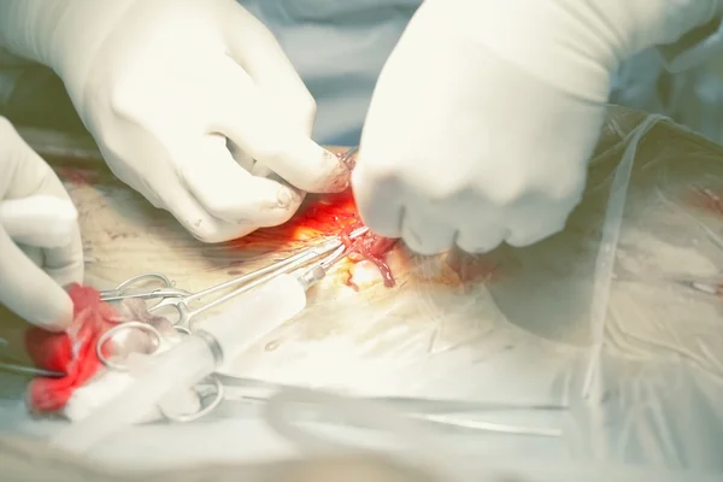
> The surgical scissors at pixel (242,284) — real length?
About 5.1 inches.
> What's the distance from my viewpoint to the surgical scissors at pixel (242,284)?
About 18.8 inches.
